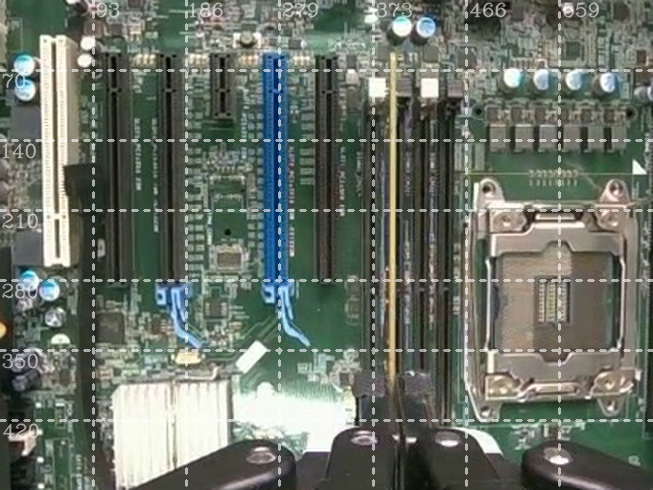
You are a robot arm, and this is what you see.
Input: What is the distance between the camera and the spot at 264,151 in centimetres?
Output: 24.6 centimeters
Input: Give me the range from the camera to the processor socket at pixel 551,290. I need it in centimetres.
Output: 26.3 centimeters
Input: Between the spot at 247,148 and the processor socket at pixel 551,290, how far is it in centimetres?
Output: 14.0 centimeters
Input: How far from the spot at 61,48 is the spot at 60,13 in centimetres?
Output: 2.3 centimeters
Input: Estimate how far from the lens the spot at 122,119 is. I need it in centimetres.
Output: 24.5 centimeters
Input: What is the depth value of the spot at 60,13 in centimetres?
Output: 24.4 centimeters
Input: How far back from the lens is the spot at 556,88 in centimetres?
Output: 25.6 centimeters
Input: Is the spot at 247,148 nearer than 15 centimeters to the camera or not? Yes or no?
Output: no
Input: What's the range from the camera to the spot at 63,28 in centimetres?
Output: 24.5 centimeters
